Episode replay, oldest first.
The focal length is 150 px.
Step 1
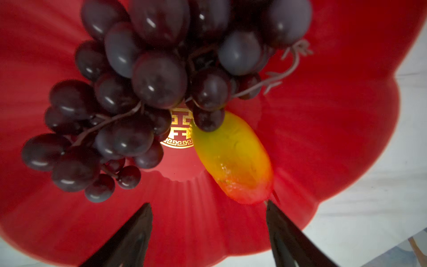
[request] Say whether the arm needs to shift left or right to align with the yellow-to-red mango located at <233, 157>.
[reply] Right.
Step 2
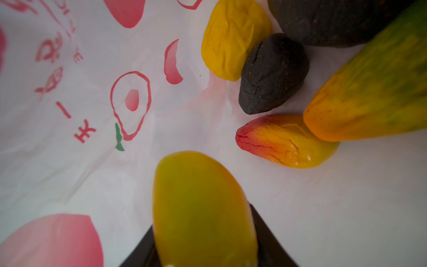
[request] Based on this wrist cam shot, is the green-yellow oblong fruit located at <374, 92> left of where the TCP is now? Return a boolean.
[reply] False
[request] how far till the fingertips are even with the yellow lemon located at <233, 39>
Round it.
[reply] 10 centimetres.
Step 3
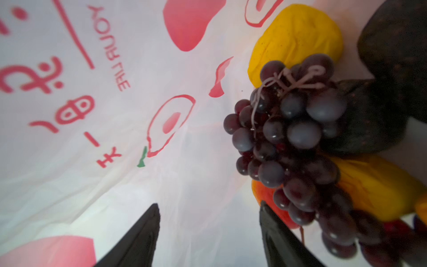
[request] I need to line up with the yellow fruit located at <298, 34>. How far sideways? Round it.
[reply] Right 7 centimetres.
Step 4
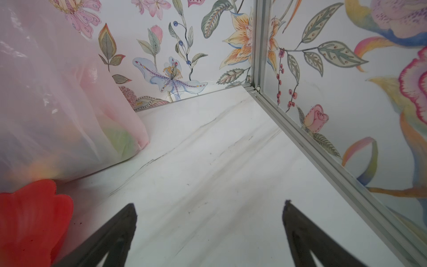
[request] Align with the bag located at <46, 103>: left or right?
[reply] Left.
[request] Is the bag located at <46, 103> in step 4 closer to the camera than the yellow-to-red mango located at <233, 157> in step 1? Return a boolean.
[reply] False
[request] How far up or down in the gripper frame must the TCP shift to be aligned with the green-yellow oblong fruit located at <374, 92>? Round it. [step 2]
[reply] Up 7 centimetres.
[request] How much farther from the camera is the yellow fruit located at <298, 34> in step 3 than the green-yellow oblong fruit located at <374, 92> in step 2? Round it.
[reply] 5 centimetres.
